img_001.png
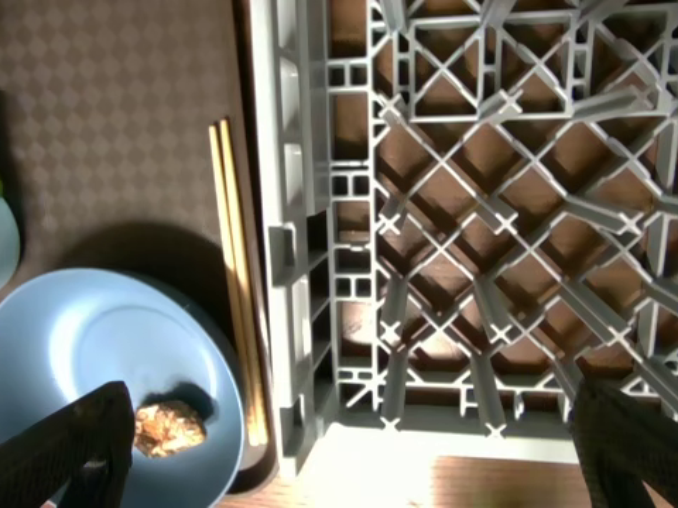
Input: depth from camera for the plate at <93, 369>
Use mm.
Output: 372
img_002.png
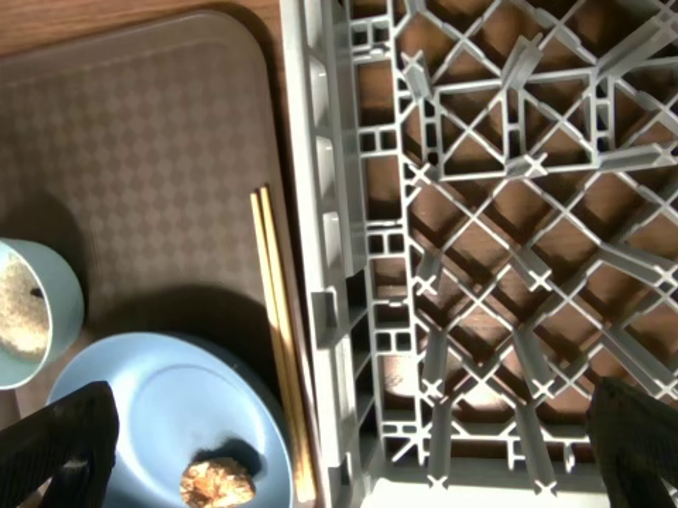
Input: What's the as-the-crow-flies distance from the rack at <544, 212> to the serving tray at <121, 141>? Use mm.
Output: 311
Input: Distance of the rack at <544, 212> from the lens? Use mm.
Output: 285
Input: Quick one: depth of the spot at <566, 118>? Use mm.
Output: 260
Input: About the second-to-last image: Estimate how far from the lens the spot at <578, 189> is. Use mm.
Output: 274
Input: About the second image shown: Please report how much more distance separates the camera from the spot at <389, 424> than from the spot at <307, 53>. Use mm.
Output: 101
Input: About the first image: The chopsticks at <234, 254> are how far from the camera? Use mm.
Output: 325
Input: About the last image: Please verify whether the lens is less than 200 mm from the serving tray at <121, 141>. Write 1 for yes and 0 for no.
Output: 0
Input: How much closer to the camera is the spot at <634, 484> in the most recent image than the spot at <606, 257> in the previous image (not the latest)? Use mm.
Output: 191
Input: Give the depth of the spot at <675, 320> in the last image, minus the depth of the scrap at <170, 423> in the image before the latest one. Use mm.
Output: -70
